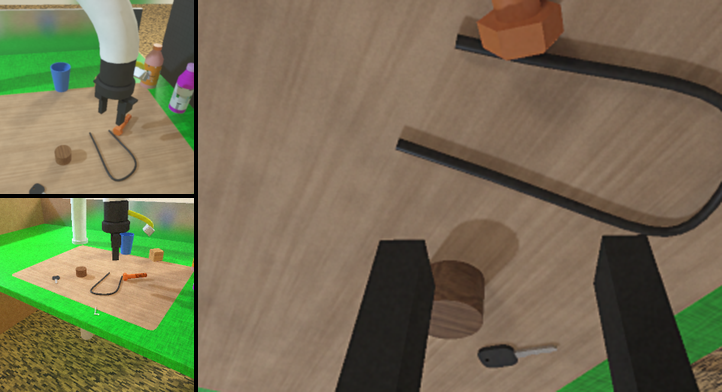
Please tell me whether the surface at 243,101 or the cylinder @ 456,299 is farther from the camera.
the cylinder @ 456,299
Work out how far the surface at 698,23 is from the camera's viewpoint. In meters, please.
~0.146 metres
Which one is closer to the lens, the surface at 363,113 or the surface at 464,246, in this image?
the surface at 363,113
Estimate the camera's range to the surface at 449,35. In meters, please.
~0.161 metres
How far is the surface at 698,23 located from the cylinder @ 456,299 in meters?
~0.171 metres
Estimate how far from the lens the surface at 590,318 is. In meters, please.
~0.280 metres
